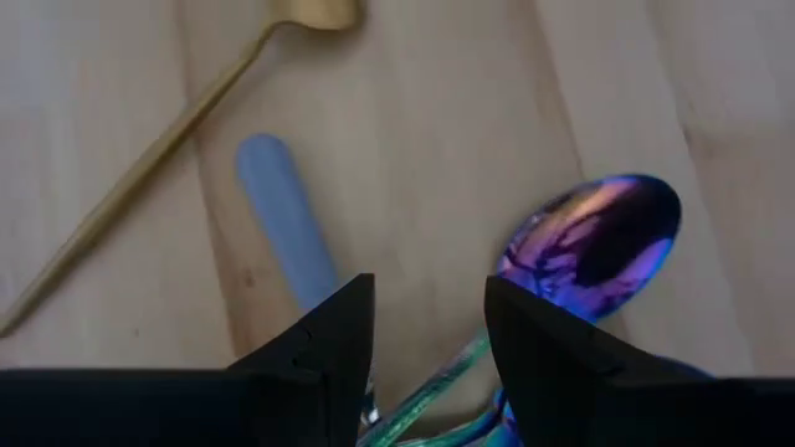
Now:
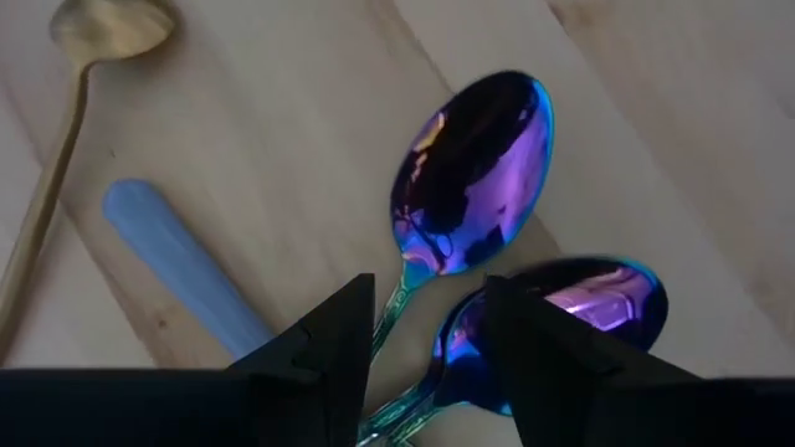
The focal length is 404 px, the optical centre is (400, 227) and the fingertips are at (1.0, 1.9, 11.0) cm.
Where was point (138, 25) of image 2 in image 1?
[330, 5]
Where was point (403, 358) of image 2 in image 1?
[464, 400]
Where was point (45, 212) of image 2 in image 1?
[176, 140]
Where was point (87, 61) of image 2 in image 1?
[281, 18]
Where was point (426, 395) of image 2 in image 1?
[474, 437]
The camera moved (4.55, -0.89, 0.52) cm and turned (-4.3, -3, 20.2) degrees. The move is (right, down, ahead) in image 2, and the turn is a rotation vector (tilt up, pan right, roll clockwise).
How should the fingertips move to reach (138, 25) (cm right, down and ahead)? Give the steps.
Same point in image 1: (330, 5)
Lens distortion: small
Corrected for the turn = (330, 5) rotated by (4.3, 3, -20.2) degrees = (269, 4)
Shift in x = 269 - 138 = 131 px
Pixels from centre = 269 - 400 = -131 px
Depth = (focal length * move right - pixels from centre * move ahead) / shift = (404 * 4.55 - (-131) * 0.52) / 131 = (1838.2 - (-68.12)) / 131 = 1906.32 / 131 = 14.6 cm
Right of the camera: about -9.6 cm
Down from the camera: about -7.4 cm
From the fingertips = (right, down, depth) - fingertips = (-9.6, -7.4, 14.6) - (1.0, 1.9, 11.0) = (-10.6, -9.3, 3.6) cm
Would the fingertips close on that exact spot? no
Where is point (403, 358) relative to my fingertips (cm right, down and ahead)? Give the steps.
Same point in image 1: (464, 400)
Lens distortion: small
Corrected for the turn = (464, 400) rotated by (4.3, 3, -20.2) degrees = (534, 332)
Shift in x = 534 - 403 = 131 px
Pixels from centre = 534 - 400 = 134 px
Depth = (focal length * move right - pixels from centre * move ahead) / shift = (404 * 4.55 - 134 * 0.52) / 131 = (1838.2 - 69.68) / 131 = 1768.52 / 131 = 13.5 cm
Right of the camera = (x - centre x) * depth / focal length = (403 - 400) * 13.5 / 404 = 0.1 cm
Down from the camera = (y - centre y) * depth / focal length = (358 - 227) * 13.5 / 404 = 4.4 cm
From the fingertips = (right, down, depth) - fingertips = (0.1, 4.4, 13.5) - (1.0, 1.9, 11.0) = (-0.9, 2.5, 2.5) cm
Would the fingertips close on that exact spot? no
